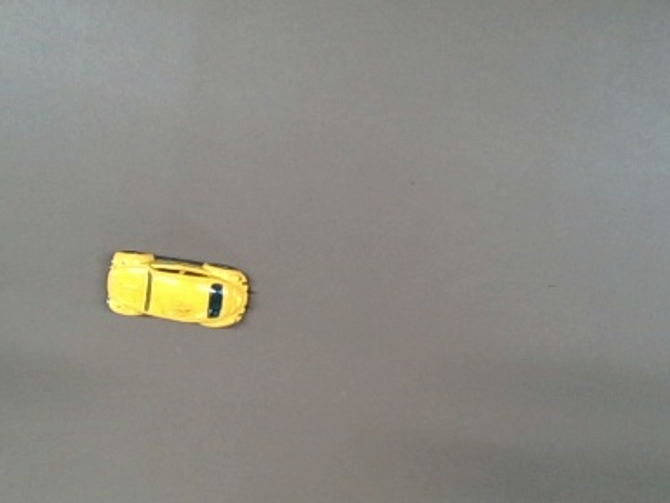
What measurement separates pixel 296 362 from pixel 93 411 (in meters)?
0.17

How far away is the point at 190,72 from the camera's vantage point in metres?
0.50

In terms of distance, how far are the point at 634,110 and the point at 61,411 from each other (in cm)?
49.5

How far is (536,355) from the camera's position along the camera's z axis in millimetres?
523

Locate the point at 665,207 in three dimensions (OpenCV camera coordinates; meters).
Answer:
(0.242, -0.031, 0.511)

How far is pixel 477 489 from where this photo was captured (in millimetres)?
535

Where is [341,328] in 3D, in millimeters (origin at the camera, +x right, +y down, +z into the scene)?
(5, 60, 521)

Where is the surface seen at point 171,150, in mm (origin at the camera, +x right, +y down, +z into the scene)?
(-124, -76, 506)

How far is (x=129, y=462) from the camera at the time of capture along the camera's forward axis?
20.98 inches

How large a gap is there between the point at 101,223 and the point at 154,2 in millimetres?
169

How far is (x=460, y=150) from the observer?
0.51m

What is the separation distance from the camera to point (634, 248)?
1.688 feet

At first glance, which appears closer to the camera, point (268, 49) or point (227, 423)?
point (268, 49)

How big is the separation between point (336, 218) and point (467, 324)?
0.13 meters

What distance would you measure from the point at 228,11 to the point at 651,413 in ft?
1.45

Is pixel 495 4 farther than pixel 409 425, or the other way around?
pixel 409 425

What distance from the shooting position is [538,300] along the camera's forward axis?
20.42 inches

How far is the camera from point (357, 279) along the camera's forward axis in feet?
1.70

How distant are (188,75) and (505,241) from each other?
10.47 inches

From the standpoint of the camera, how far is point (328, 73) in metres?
0.50
